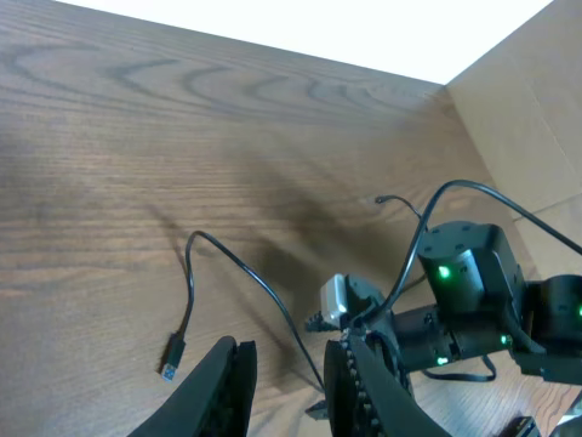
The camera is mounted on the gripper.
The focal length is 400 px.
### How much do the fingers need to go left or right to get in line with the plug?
Left by 11.6 centimetres.

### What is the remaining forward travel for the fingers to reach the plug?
21.9 centimetres.

